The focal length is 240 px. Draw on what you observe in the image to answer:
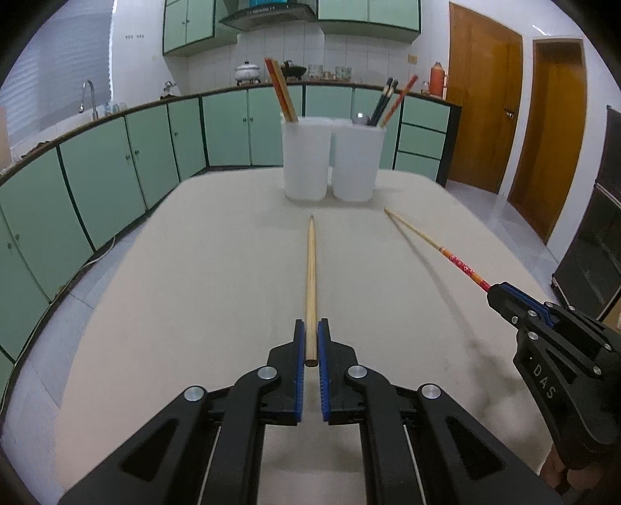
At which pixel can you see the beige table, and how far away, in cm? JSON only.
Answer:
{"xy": [194, 272], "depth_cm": 23.3}

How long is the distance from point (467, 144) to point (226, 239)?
254.0 centimetres

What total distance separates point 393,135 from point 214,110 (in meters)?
1.485

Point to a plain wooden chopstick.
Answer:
(309, 280)

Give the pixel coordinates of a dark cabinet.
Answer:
(594, 241)

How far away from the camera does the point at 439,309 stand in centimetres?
20.1

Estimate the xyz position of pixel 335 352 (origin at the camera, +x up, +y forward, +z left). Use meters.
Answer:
(-0.035, 0.090, -0.010)

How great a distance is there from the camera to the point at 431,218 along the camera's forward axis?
0.335 m

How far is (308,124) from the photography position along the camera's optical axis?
276mm

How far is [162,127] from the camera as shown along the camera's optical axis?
1243 mm

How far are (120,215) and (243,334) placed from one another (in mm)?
1494

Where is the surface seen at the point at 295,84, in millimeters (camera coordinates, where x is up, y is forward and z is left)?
(1332, 1400, 109)

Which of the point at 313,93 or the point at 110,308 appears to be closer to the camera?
the point at 110,308

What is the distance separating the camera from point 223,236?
28.4 centimetres

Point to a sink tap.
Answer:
(94, 106)

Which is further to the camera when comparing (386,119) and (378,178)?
(378,178)

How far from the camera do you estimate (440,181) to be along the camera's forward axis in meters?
1.649

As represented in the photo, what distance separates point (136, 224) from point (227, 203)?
140.7 centimetres

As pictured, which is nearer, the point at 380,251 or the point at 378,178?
the point at 380,251

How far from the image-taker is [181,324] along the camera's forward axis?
18.2cm

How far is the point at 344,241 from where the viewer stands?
0.915 feet
